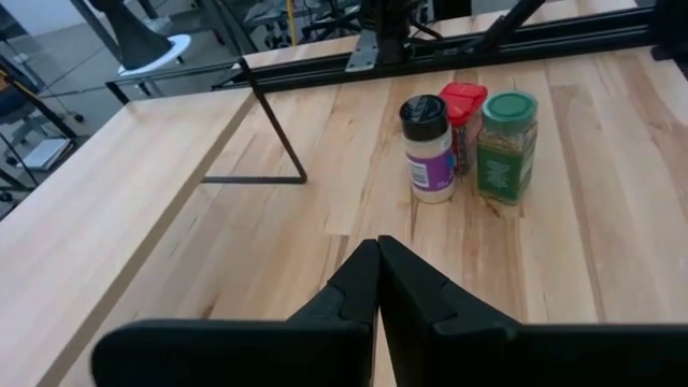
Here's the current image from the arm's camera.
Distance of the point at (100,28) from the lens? Roughly 290.3 centimetres
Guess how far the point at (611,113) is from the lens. Roughly 40.3 centimetres
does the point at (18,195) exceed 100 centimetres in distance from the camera Yes
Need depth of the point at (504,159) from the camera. Roughly 31.8 centimetres
